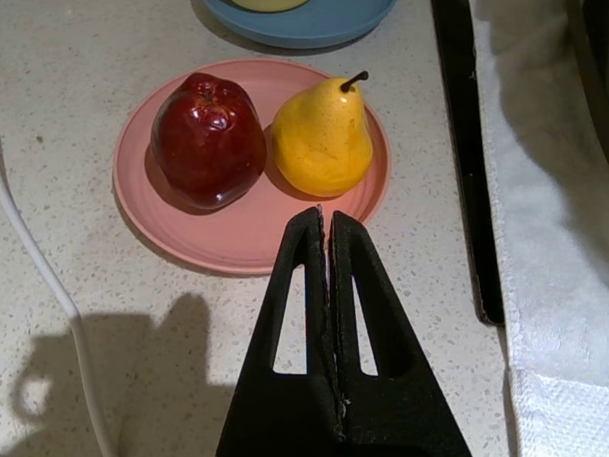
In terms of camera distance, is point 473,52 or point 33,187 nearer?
point 33,187

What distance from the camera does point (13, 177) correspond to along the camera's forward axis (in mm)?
364

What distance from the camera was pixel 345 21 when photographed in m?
0.47

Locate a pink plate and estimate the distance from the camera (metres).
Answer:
(233, 243), 0.340 metres

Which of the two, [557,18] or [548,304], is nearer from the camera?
[548,304]

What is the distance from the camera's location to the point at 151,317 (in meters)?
0.31

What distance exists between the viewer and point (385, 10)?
0.46m

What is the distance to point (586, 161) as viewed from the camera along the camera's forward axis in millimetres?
391

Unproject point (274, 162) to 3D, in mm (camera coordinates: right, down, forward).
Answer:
(-22, -46, 346)

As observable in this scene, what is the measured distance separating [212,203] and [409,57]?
25.3cm

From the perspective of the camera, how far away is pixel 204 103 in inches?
11.41

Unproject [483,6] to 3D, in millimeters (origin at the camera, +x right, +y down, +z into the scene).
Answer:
(169, -210, 484)

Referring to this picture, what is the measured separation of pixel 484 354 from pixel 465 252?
0.07 meters

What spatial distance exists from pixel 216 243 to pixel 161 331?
0.231ft

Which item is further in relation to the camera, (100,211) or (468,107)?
(468,107)

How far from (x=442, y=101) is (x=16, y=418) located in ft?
1.30

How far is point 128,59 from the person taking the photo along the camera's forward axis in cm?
43.8

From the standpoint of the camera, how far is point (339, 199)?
359mm
